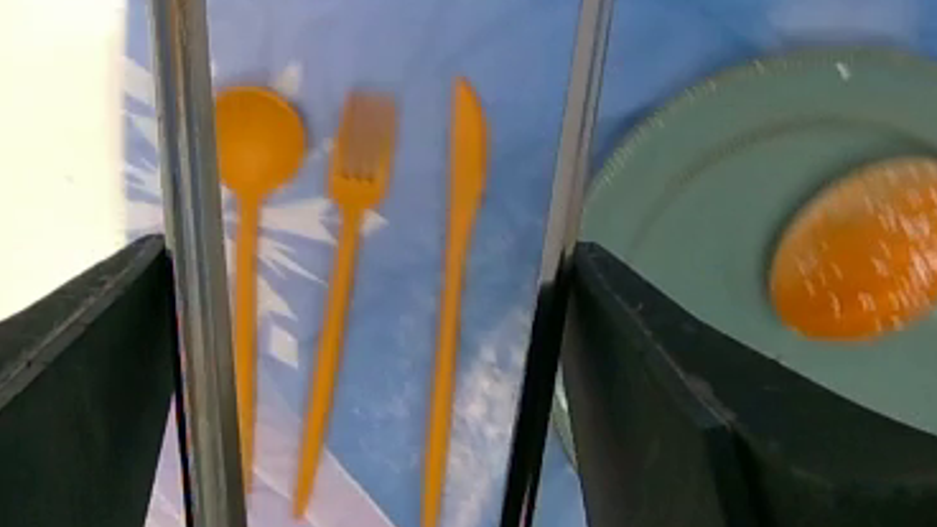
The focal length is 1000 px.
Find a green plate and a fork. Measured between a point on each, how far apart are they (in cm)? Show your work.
Green plate: pixel (693, 197), depth ~ 38.6 cm
Fork: pixel (365, 141), depth ~ 38.1 cm
Difference across the image ~ 12.9 cm
Depth difference = 38.6 - 38.1 = 0.5 cm
Straight-line distance = sqrt(difference across the image**2 + depth difference**2) = sqrt(12.9**2 + 0.5**2) = 12.9 cm
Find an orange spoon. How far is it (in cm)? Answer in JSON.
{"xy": [258, 126], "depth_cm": 37.1}
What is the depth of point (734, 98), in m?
0.374
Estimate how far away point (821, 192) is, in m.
0.387
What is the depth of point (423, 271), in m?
0.391
